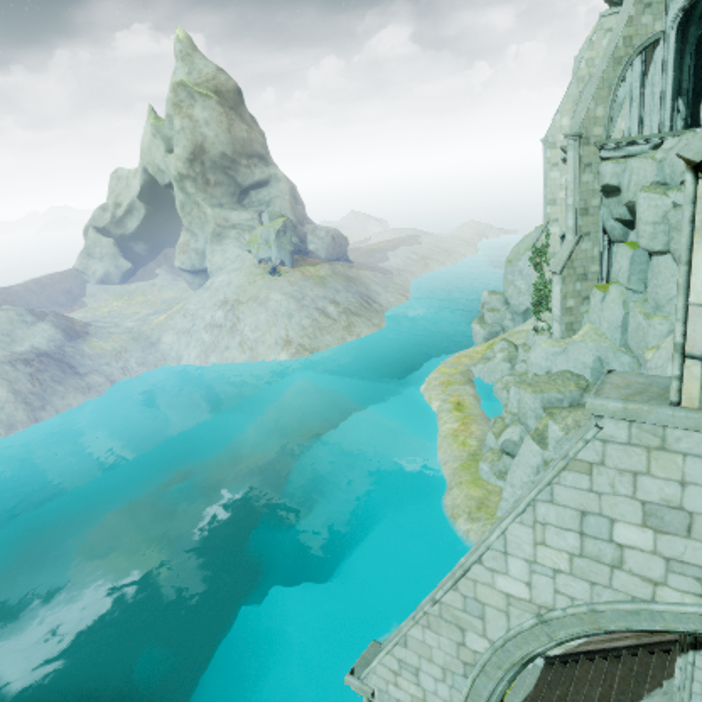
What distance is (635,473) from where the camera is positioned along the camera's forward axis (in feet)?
18.6

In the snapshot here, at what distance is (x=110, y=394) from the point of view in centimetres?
4455

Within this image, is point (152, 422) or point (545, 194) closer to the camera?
point (545, 194)

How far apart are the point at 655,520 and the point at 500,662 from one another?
324 cm

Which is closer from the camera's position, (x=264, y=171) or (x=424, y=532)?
(x=424, y=532)

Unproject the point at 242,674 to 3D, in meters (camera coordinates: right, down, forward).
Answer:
(-4.09, 11.88, 20.05)

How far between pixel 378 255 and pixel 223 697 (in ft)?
218

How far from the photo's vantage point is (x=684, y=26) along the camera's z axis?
29.8 meters

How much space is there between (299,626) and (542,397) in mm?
13979

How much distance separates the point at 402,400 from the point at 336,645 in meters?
21.4

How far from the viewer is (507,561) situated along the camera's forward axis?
22.8 ft

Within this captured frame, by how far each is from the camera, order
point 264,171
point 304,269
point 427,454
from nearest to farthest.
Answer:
point 427,454, point 304,269, point 264,171

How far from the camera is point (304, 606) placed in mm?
20767

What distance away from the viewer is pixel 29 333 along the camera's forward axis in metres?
47.2

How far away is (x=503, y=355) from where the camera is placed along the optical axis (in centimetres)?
3775

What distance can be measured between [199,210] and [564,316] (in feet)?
151

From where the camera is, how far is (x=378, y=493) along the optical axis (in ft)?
93.2

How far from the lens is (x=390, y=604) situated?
20.5m

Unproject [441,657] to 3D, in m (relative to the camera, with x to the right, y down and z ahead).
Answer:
(1.29, 4.49, 8.18)

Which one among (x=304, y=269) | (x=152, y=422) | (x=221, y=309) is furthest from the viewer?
(x=304, y=269)

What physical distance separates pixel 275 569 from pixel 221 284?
3379cm

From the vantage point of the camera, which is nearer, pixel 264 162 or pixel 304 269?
pixel 304 269

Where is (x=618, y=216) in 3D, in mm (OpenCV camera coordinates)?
(12411, -6333, 25957)
